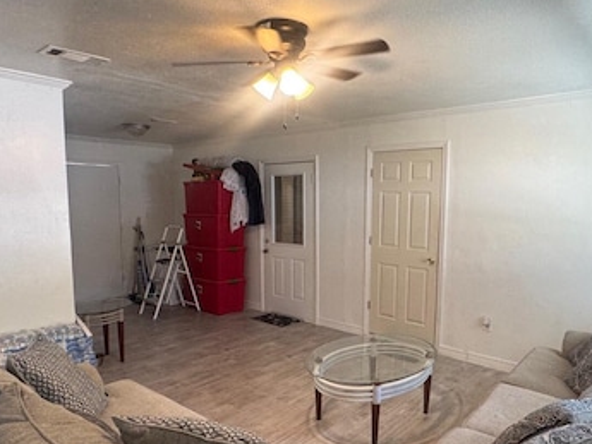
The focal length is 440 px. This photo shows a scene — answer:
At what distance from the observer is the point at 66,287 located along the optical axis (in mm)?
3354

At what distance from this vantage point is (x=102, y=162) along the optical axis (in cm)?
614

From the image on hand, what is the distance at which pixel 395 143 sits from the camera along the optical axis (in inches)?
166

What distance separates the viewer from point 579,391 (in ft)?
7.23

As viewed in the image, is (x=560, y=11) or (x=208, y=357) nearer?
(x=560, y=11)

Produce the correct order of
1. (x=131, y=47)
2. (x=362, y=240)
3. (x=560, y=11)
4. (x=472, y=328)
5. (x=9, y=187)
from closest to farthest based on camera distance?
(x=560, y=11) → (x=131, y=47) → (x=9, y=187) → (x=472, y=328) → (x=362, y=240)

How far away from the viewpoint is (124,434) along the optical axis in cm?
119

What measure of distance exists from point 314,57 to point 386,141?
6.66 ft

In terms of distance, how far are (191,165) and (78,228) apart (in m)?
1.72

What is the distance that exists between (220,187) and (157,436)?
14.3 feet

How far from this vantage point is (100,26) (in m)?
2.25

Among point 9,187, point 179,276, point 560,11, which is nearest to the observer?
point 560,11

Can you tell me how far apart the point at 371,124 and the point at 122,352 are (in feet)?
10.3

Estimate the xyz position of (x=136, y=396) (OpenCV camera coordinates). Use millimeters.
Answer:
(-781, 880, 2232)

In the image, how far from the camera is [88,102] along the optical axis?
3859mm

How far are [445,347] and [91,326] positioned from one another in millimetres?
3163

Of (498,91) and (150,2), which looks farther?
(498,91)

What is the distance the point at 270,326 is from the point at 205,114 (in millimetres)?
2358

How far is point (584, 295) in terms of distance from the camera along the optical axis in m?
3.17

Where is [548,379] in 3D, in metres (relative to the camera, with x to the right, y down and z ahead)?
(1.43, 0.90, 2.35)

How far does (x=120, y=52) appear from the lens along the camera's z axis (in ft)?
8.50

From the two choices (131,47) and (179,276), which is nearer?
(131,47)

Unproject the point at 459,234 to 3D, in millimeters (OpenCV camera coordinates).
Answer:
(1477, 118, 3857)
